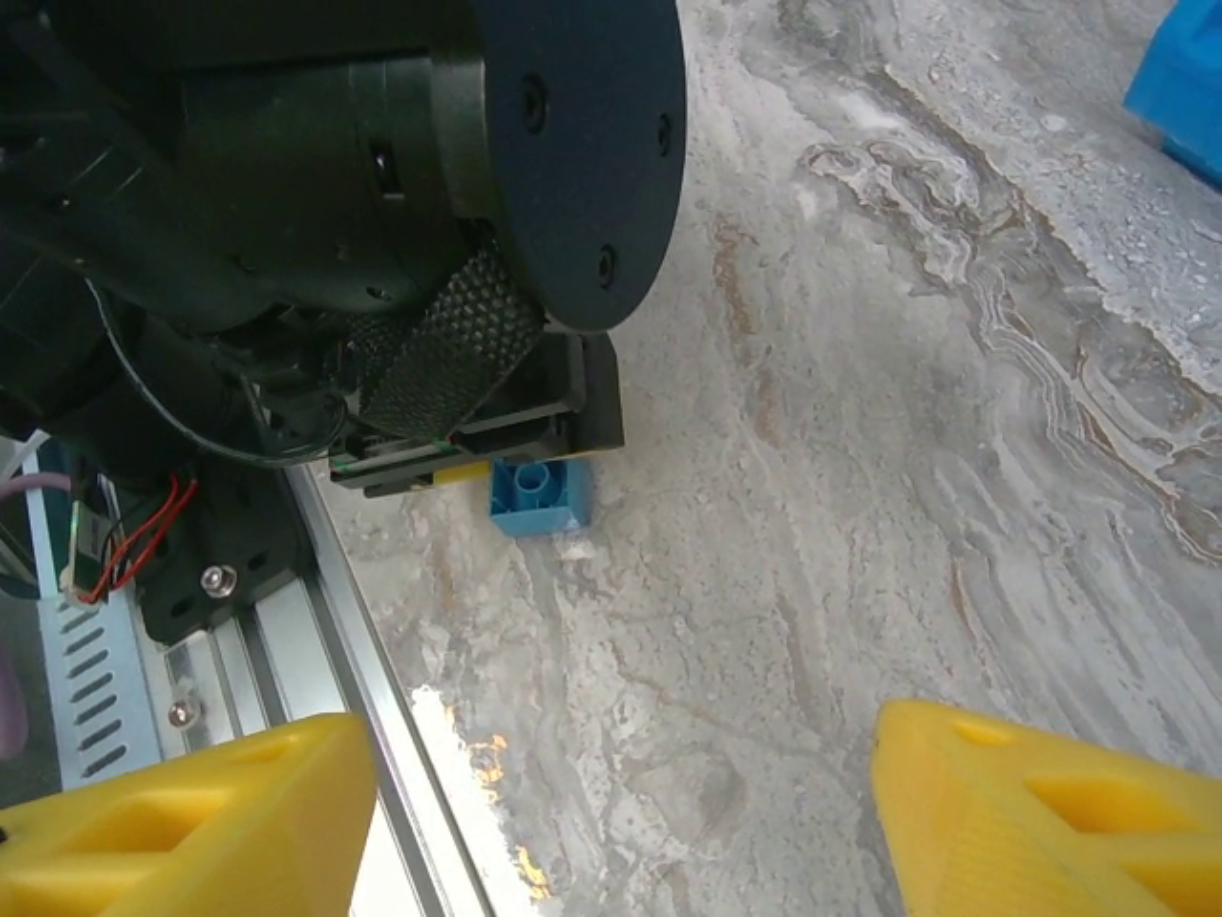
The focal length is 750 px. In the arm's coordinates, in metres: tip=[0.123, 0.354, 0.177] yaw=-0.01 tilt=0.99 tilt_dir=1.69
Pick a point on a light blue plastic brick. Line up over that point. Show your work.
Light blue plastic brick: pixel (541, 497)
Going straight down, the gripper lands at: (724, 834)
Error right in the picture ≈ -0.053 m
Error up in the picture ≈ 0.108 m
Picture right, in the arm's axes = (cos(yaw), sin(yaw)) = (cos(-0.01), sin(-0.01)) = (1.000, -0.010)
Picture up, in the arm's axes = (-sin(yaw), cos(yaw)) = (0.010, 1.000)
Move = error right · picture right + error up · picture up = -0.053 · (1.000, -0.010) + 0.108 · (0.010, 1.000) = (-0.052, 0.109) m
Target = tip + move = (0.123, 0.354) + (-0.052, 0.109) = (0.071, 0.463) m
Length of the move = √((-0.052)² + 0.109²) = 0.121 m
Lined up to begin with (within 0.02 m)? 0.121 ≥ 0.02, so no
